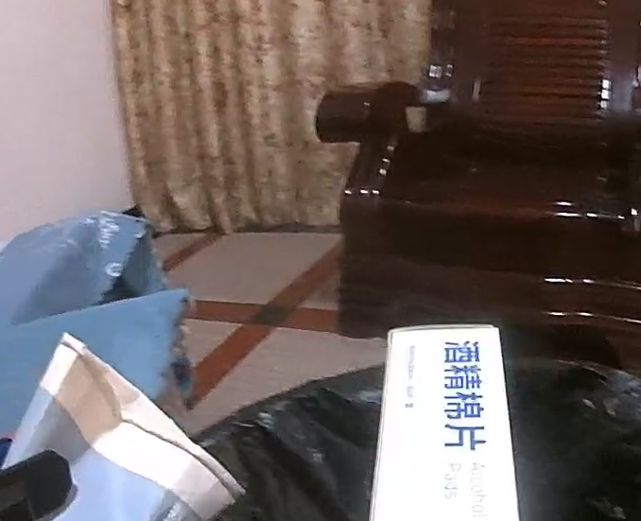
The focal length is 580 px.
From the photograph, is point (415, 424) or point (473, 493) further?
point (415, 424)

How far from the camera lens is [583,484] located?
271mm

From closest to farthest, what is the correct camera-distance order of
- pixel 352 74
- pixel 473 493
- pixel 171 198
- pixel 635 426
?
pixel 473 493 < pixel 635 426 < pixel 352 74 < pixel 171 198

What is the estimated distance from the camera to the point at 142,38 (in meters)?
2.518

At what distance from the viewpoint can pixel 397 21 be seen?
2.008 meters

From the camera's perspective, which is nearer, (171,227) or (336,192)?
(336,192)

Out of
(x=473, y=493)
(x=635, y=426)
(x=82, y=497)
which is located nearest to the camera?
(x=473, y=493)

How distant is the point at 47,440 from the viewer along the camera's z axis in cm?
16.5

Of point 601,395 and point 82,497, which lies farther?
point 601,395

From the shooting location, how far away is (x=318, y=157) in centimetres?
236.4

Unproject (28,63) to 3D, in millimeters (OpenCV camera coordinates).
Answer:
(-1255, -902, 2166)

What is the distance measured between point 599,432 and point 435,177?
4.356ft

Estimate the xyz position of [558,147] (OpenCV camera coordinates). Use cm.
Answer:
(68.0, -36.3, 161.7)

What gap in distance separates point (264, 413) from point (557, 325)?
1.036 metres

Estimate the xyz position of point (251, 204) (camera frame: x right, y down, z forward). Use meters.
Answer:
(-0.304, -0.252, 2.557)

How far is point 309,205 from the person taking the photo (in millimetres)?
2456

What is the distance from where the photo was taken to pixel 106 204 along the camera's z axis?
8.727ft

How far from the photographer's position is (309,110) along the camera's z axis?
7.570ft

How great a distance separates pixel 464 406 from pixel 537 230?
113.8cm

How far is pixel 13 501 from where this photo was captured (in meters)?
0.135

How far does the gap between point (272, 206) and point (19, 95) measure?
124.0 cm

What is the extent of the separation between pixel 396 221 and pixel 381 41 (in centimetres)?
105.8

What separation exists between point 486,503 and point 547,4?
6.023ft
